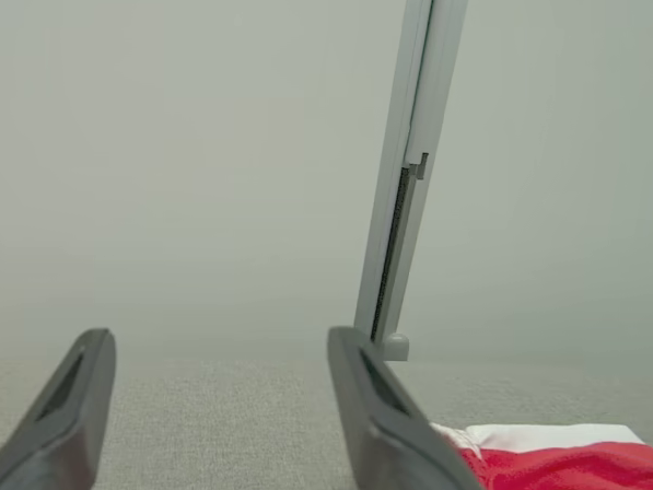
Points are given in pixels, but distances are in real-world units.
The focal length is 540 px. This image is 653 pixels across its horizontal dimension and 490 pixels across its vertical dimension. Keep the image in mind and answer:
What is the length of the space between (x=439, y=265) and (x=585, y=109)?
27.1 centimetres

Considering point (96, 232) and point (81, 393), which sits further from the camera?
point (96, 232)

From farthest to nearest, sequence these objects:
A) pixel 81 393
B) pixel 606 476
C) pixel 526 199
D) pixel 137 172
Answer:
pixel 526 199
pixel 137 172
pixel 606 476
pixel 81 393

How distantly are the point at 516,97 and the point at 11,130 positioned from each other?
2.117ft

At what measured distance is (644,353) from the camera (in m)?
0.93

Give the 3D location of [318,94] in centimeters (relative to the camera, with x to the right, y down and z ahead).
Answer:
(-1.2, -18.8, 70.8)

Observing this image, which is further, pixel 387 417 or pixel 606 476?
pixel 606 476

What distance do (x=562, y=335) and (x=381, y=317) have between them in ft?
0.94

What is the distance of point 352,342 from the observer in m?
0.10

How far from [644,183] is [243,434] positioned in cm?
72.2

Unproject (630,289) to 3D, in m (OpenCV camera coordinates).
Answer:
(0.454, 0.071, 0.884)

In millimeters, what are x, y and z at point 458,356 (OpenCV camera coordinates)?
(204, 176, 868)

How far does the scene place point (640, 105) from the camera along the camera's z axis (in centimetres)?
79.3

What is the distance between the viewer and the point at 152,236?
71.4cm

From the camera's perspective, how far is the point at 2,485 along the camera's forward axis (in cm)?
6.0

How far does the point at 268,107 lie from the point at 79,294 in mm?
366

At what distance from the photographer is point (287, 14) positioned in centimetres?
67.2

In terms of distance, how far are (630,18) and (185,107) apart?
56.5 cm

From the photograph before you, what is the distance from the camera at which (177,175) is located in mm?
699

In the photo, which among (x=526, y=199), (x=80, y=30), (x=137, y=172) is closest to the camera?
(x=80, y=30)

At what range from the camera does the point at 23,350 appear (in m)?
0.72

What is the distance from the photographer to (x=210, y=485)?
0.959 feet

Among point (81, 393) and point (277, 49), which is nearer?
point (81, 393)
